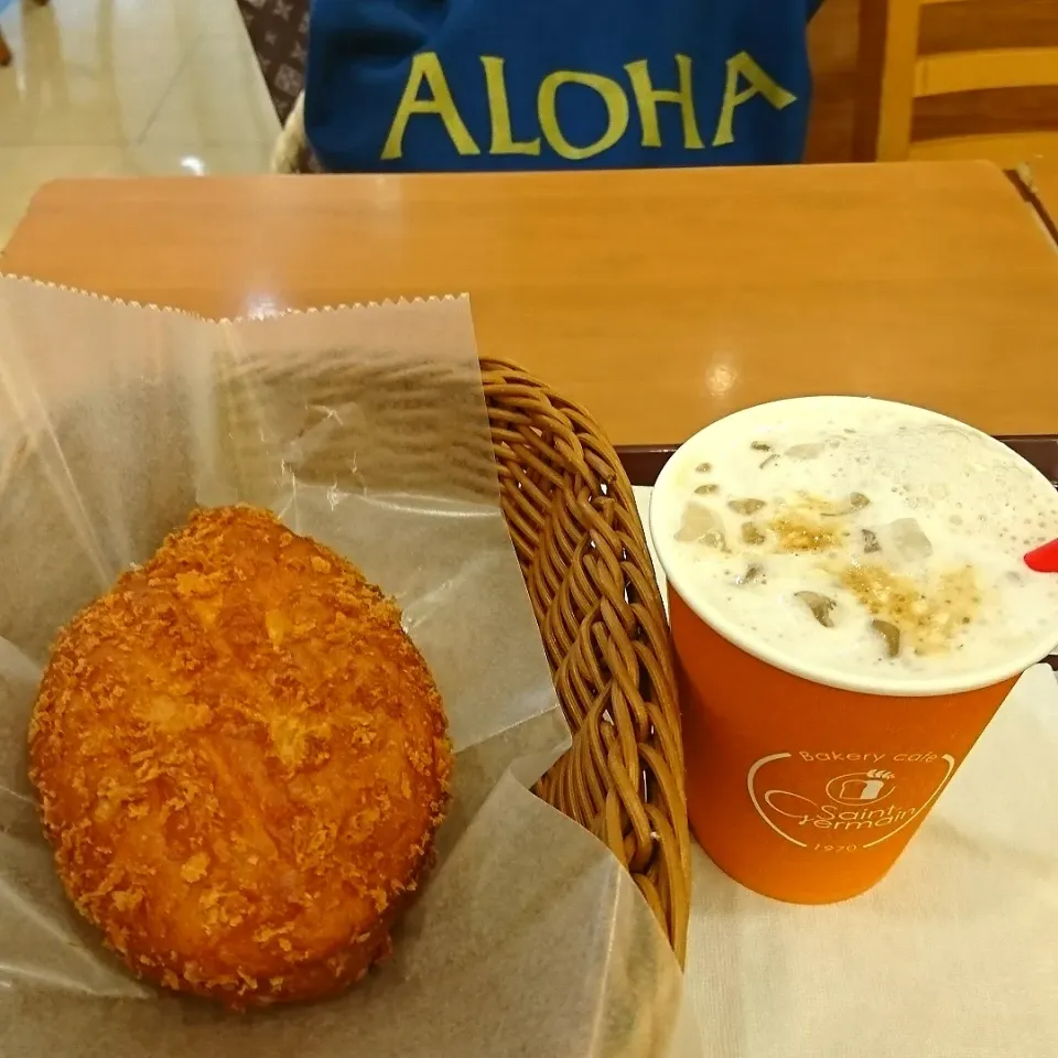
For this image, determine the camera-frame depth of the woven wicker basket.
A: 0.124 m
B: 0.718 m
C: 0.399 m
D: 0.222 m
C
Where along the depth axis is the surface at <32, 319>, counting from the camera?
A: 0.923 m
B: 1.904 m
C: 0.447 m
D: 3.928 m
C
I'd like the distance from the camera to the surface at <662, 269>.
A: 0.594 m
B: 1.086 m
A
